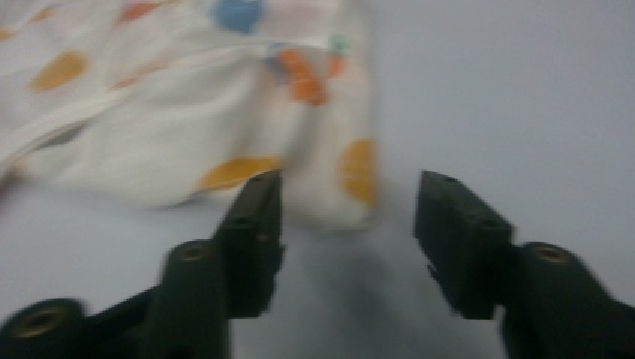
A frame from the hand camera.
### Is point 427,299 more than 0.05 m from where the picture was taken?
yes

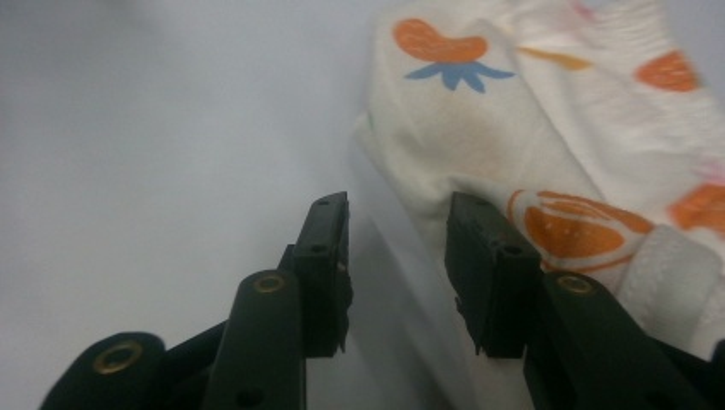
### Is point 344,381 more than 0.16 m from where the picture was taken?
no

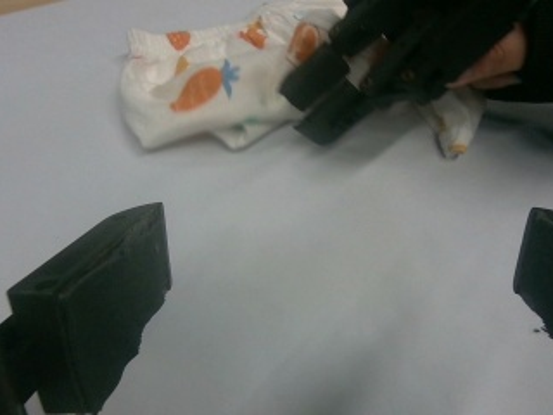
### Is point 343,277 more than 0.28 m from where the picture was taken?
no

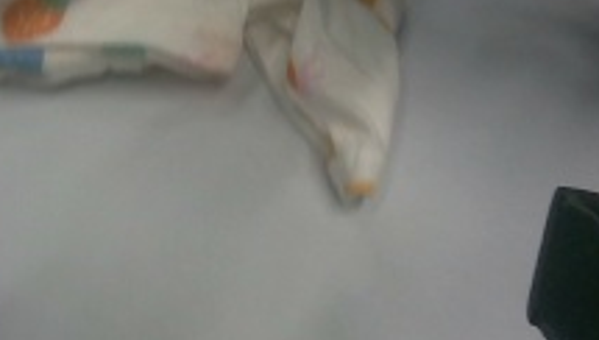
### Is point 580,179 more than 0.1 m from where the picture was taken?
yes

